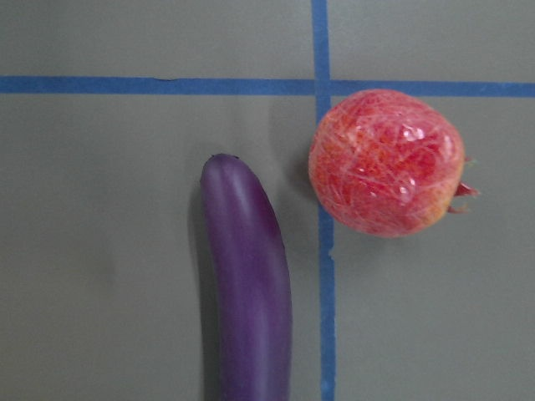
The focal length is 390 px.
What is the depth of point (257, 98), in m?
0.238
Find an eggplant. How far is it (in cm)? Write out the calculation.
Pixel: (242, 225)
Edges: (216, 280), (288, 274)
Span in pixels = √((288 - 216)² + (280 - 274)²) = 72 px
True span ≈ 4.0 cm
Distance = focal length · true span / span in pixels = 390 · 4.0 / 72 = 21.7 cm
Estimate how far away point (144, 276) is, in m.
0.231
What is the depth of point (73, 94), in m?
0.226
